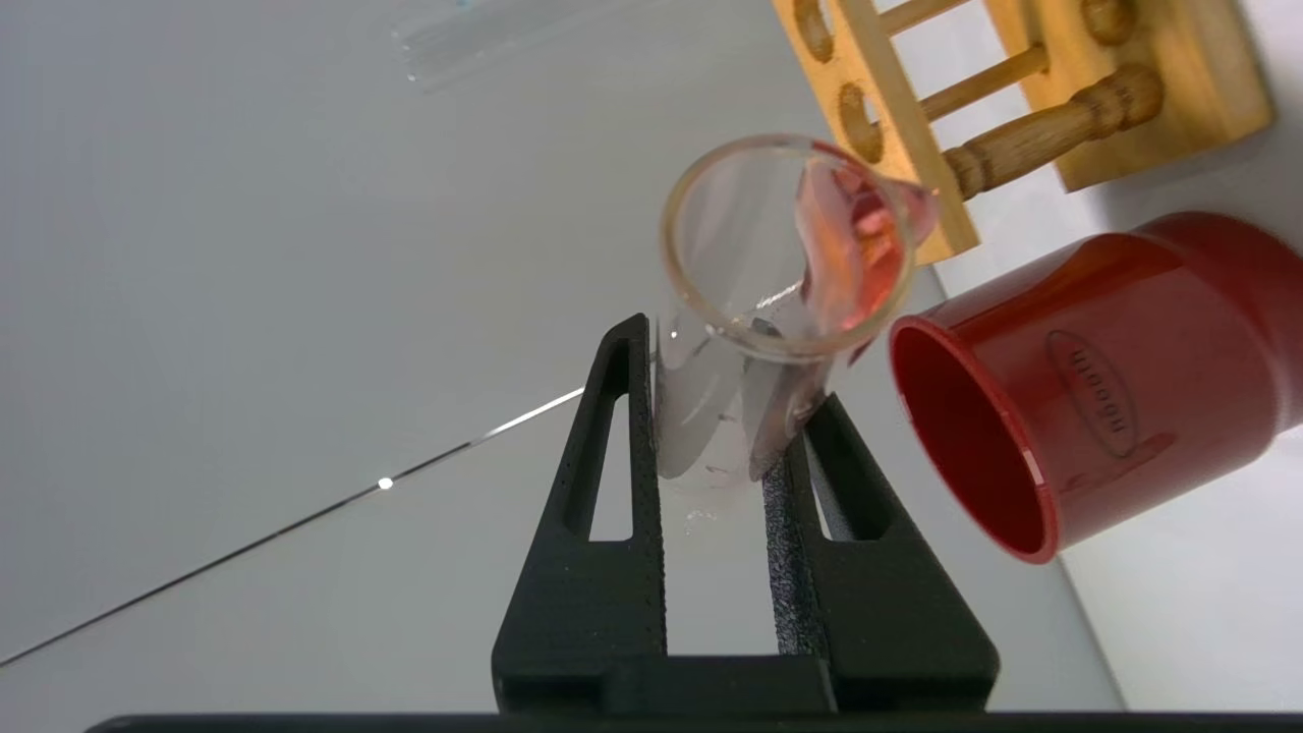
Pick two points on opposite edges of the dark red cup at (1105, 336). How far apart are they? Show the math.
Actual size ≈ 7.5 cm
Opposite edges: (1067, 248), (1174, 496)
Size in the image = √((1174 - 1067)² + (496 - 248)²) = 270 px
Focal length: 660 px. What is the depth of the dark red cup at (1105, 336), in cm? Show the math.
Distance from the camera = focal length × actual size / size in the image = 660 × 7.5 / 270 = 18.3 cm
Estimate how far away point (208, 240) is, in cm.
38.8
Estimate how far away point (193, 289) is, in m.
0.39
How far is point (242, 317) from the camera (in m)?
0.39
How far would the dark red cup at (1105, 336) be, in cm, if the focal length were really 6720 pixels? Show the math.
Distance from the camera = focal length × actual size / size in the image = 6720 × 7.5 / 270 = 186.7 cm
